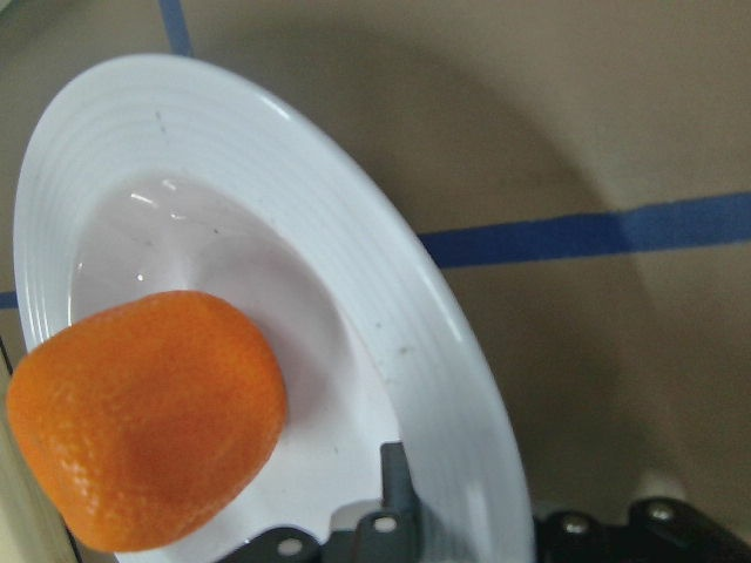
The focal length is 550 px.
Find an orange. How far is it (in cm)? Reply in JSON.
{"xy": [147, 411], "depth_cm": 13.8}
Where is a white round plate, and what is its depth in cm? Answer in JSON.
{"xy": [170, 176], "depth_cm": 14.8}
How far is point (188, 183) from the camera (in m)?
0.146
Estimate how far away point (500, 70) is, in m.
0.122
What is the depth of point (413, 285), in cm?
10.6
